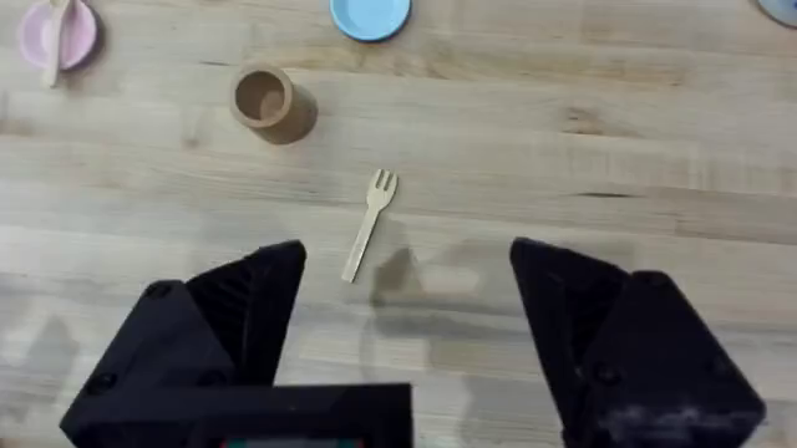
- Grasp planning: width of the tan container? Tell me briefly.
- Probably around 0.053 m.
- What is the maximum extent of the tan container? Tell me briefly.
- Roughly 0.078 m at its longest.
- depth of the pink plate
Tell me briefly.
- I'd estimate 0.461 m.
